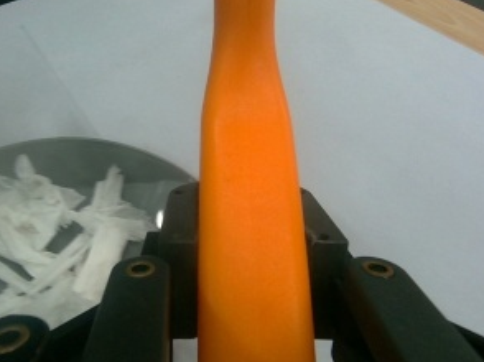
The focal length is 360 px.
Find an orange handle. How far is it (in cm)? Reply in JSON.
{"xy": [255, 311], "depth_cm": 7.0}
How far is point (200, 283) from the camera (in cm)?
7.6
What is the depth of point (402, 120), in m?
0.258
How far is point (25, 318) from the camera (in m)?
0.062
